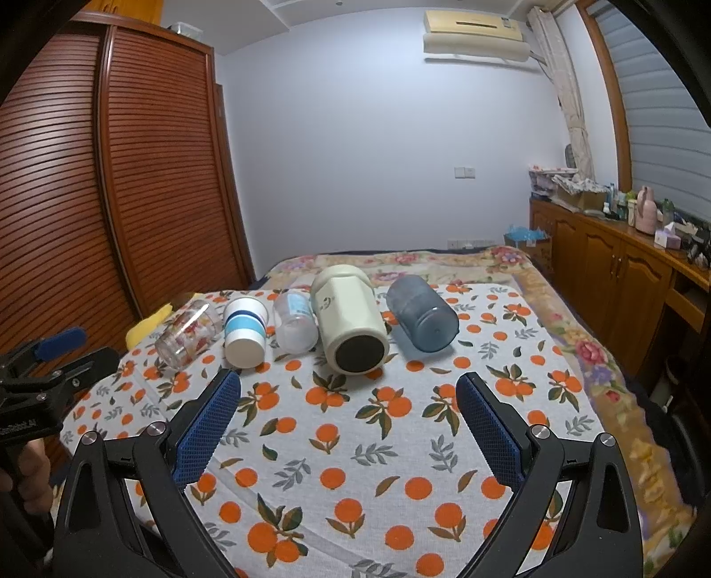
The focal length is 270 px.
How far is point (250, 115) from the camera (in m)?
1.915
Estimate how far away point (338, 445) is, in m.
0.218
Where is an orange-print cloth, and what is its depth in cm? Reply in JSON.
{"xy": [356, 445], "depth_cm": 21.7}
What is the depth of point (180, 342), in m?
0.326
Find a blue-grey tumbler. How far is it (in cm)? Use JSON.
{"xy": [422, 314], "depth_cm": 30.3}
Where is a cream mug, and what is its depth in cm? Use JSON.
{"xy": [351, 325], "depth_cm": 27.3}
